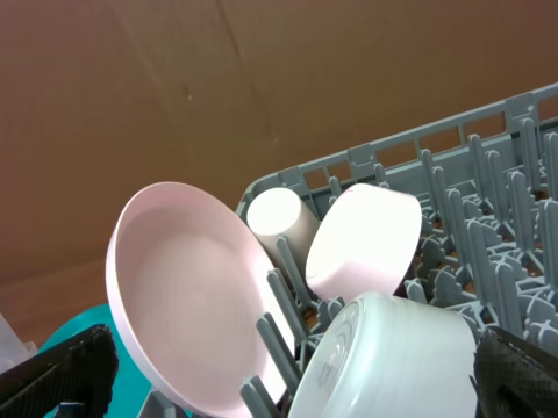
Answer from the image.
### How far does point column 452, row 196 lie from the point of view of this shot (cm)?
34.6

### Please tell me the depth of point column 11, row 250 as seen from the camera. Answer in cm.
83.4

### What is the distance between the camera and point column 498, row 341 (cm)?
8.3

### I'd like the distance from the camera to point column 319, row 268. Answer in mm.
298

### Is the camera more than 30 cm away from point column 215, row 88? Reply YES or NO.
YES

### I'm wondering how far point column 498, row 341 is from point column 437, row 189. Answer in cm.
36.7

